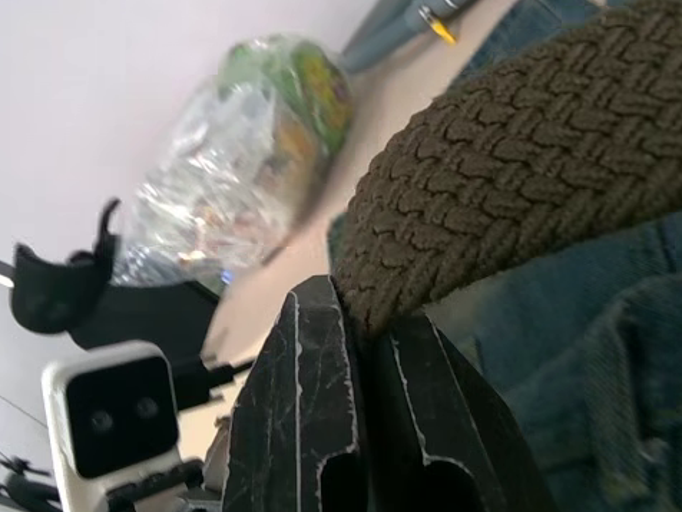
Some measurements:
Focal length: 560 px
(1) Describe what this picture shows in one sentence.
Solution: Black gripper fingers with worn, pale edges pinch the end of a brown braided strap above blue denim, with a clear plastic bag of colourful items and a white device with a black face blurred in the background.
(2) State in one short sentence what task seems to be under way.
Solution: The gripper seems to be handling a braided belt over a pair of jeans.
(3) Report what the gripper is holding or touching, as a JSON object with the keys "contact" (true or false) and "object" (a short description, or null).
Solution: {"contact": true, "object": "brown braided belt or strap"}
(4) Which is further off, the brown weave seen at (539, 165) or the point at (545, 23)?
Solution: The point at (545, 23) sits farther back.
